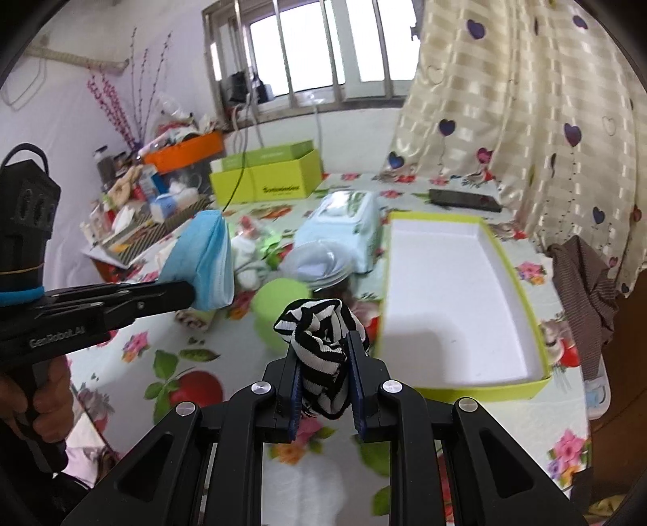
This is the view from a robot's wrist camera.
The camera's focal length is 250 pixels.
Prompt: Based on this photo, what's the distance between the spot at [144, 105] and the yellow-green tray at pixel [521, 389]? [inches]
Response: They're about 50 inches apart.

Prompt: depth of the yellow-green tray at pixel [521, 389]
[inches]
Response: Depth: 5 inches.

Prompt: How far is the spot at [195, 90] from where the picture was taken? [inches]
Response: Close to 25 inches.

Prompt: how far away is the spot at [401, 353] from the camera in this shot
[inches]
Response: Maybe 8 inches.

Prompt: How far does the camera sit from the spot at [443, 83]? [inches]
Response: 15 inches or so.

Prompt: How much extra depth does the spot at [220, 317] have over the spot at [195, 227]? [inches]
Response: Just about 4 inches.

